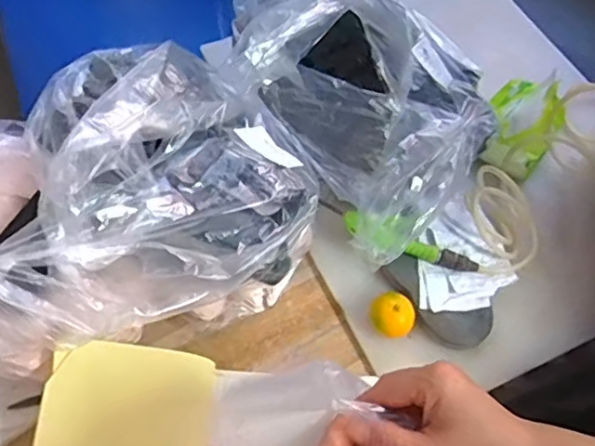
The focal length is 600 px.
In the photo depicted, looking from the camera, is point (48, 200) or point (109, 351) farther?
point (109, 351)

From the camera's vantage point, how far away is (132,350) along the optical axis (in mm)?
632

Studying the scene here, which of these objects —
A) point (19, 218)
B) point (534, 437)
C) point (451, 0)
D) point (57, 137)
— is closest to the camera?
point (534, 437)

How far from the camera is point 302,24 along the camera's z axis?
1.995ft

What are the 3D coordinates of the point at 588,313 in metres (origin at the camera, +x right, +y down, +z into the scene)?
(0.413, 0.129, 0.850)

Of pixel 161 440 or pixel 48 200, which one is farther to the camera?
pixel 161 440

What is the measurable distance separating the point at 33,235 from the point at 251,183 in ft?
0.664

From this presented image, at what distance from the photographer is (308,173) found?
0.644m

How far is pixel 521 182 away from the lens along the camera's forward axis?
0.896 meters

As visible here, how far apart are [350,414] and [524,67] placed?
879 millimetres

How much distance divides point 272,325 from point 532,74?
685 millimetres

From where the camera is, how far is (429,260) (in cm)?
78.4

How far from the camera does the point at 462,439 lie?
375 mm

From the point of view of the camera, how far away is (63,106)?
1.968 ft

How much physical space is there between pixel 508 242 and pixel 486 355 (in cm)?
15.4

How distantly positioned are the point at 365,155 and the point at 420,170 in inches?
3.86

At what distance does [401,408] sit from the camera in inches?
15.93

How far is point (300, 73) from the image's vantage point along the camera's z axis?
769 mm

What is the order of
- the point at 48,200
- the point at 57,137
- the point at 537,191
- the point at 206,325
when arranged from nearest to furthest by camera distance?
the point at 48,200 → the point at 57,137 → the point at 206,325 → the point at 537,191

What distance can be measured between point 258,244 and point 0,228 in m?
0.302

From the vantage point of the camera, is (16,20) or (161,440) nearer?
(161,440)

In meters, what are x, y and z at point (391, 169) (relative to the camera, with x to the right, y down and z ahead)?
(0.113, -0.064, 0.716)

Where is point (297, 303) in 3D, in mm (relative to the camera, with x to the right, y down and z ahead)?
(1, 106, 787)
